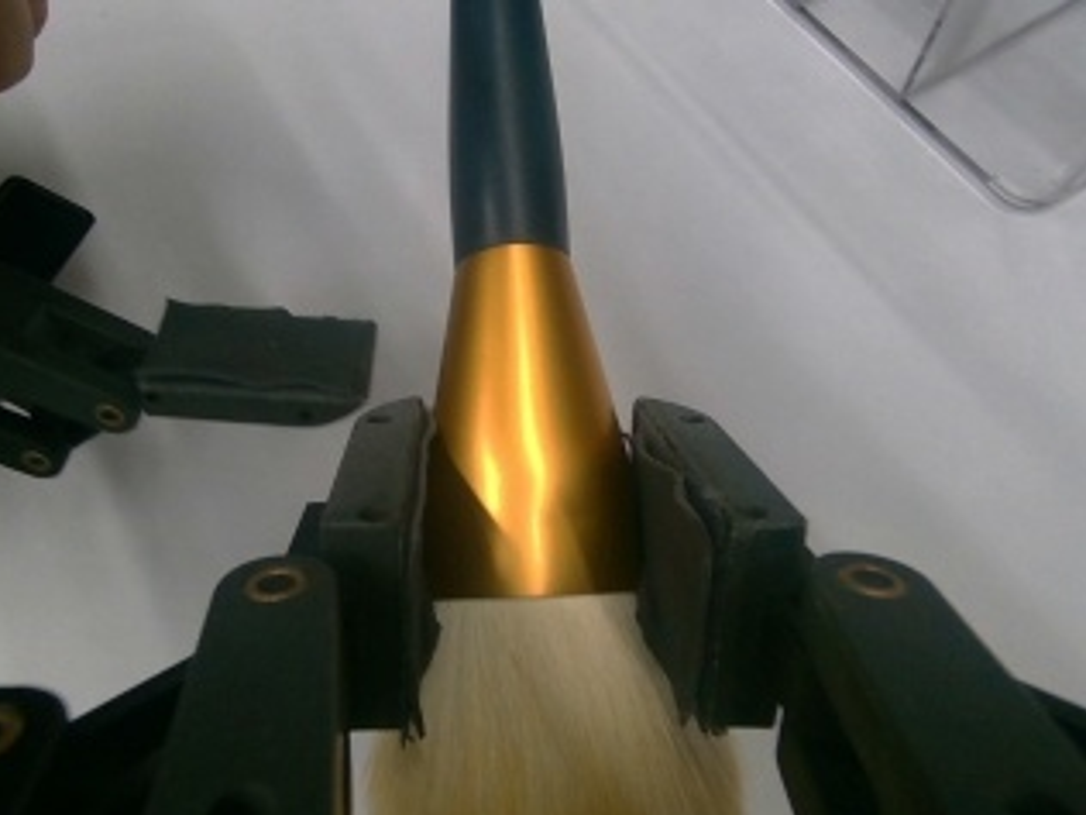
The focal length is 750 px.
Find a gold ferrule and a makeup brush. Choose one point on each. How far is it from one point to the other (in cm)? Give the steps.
Gold ferrule: pixel (530, 490), depth ≈ 9.1 cm
Makeup brush: pixel (555, 744), depth ≈ 7.8 cm
Offset across the image ≈ 2.5 cm
Depth offset = 9.1 − 7.8 = 1.3 cm
Total distance = √(offset across the image² + depth offset²) = √(2.5² + 1.3²) = 2.8 cm
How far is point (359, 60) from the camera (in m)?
0.227
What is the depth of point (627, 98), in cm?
20.5
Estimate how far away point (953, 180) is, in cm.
18.0
